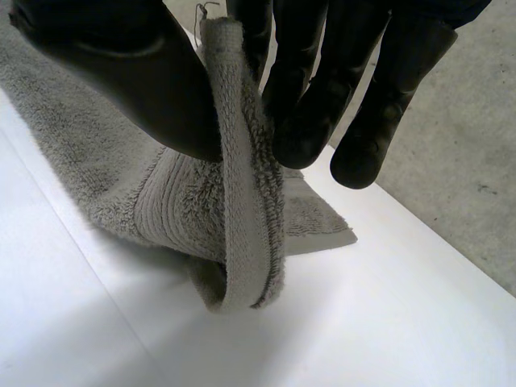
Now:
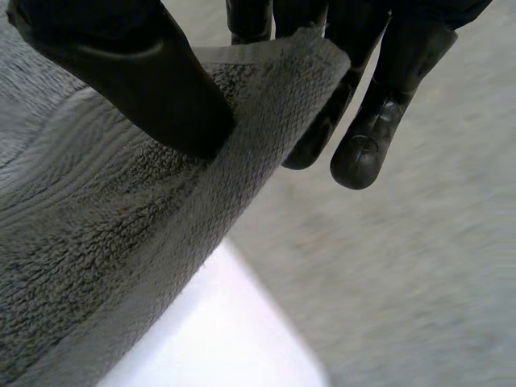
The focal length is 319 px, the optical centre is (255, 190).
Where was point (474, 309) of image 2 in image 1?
out of view
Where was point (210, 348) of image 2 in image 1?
[426, 279]
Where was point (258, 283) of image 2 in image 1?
[444, 237]
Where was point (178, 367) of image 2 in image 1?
[405, 285]
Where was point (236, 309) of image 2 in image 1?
[433, 254]
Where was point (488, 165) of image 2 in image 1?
out of view
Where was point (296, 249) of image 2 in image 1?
[483, 190]
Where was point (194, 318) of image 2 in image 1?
[400, 253]
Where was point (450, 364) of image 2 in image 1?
out of view
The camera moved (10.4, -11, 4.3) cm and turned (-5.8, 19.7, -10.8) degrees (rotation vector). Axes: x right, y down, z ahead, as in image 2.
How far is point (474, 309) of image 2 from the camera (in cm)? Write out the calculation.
Match in image 1: out of view, so can't triangulate
Depth by eye ≈ 49.9 cm
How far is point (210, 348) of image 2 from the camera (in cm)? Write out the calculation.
Match in image 1: (426, 279)
Lens distortion: small
Corrected for the turn = (426, 279) rotated by (5.8, -19.7, 10.8) degrees = (287, 255)
Disparity in y = 255 - 348 = -93 px
Pixels from centre = 255 - 190 = 65 px
Depth = (focal length · move down - pixels from centre · move ahead) / disparity = (319 · (-11) - 65 · 4.3) / (-93) = (-3509 - 279.5) / (-93) = -3788.5 / (-93) = 40.7 cm
